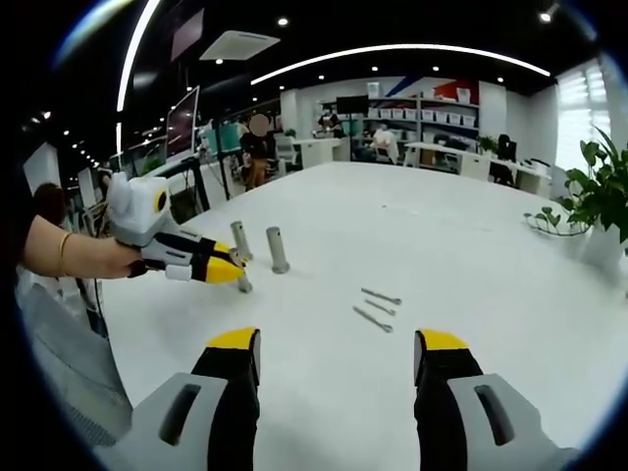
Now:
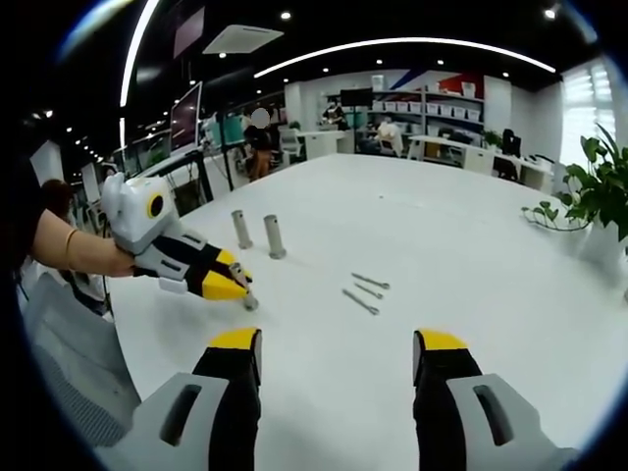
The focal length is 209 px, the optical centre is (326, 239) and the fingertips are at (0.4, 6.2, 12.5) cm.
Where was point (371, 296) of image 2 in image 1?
[383, 312]
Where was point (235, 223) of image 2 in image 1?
[235, 234]
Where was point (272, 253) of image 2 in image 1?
[275, 267]
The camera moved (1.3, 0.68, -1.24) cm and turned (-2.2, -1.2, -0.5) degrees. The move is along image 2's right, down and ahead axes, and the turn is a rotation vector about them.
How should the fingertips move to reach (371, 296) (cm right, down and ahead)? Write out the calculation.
In image 1: (383, 312)
Lens distortion: too large to triangulate
Estimated depth ≈ 23.3 cm
Right of the camera ≈ 5.1 cm
Down from the camera ≈ 6.6 cm
From the fingertips = (right, down, depth) − fingertips = (5.1, 6.6, 23.3) − (0.4, 6.2, 12.5) = (4.7, 0.4, 10.8) cm
Would closing now pinch that exact spot? no
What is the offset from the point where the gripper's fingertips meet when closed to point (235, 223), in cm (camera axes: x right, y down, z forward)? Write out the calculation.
In image 1: (235, 234)
Lens distortion: small
Without the rotation = (235, 234) rotated by (2.2, 1.2, 0.5) degrees = (240, 225)
Parallax in x = 240 − 235 = 5 px, too small to triangulate
Estimated depth ≈ 31.5 cm
Right of the camera ≈ -14.7 cm
Down from the camera ≈ -2.7 cm
From the fingertips = (right, down, depth) − fingertips = (-14.7, -2.7, 31.5) − (0.4, 6.2, 12.5) = (-15.1, -8.9, 19.0) cm
Would closing now pinch that exact spot? no
